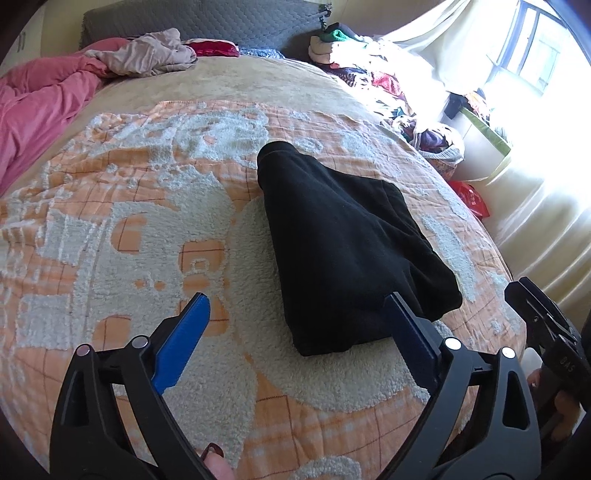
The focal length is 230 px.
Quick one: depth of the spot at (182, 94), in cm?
Approximately 51.7cm.
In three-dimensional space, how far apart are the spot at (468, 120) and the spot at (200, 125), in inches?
About 74.3in.
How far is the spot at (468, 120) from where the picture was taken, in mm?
Roughly 1225mm.
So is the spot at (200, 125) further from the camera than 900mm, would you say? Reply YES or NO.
NO.
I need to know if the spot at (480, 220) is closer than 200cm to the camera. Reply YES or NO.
YES.
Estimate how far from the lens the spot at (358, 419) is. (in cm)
The depth is 14.9cm.
